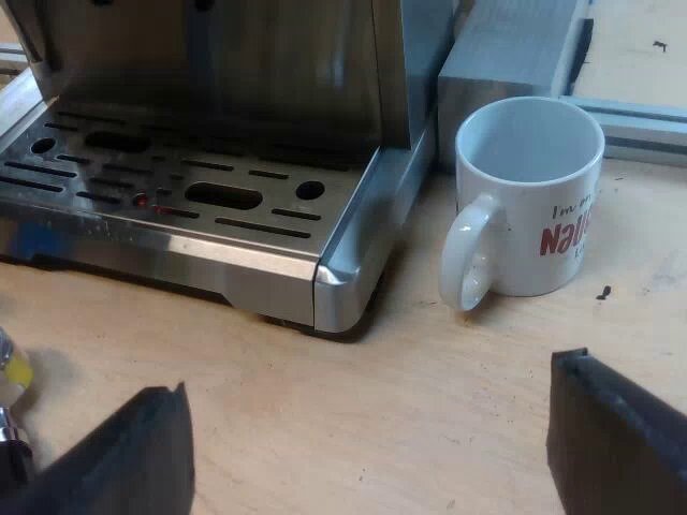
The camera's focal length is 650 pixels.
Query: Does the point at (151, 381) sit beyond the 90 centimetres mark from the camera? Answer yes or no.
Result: no
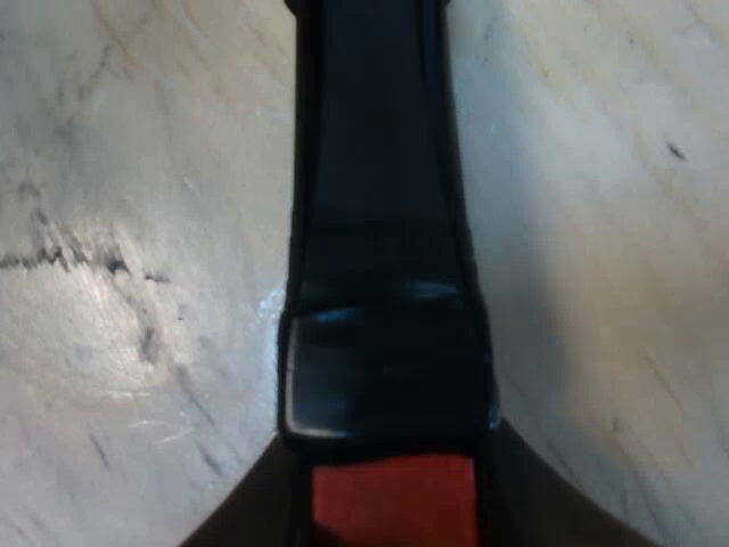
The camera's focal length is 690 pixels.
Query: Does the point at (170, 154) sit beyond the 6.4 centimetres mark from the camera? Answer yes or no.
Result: yes
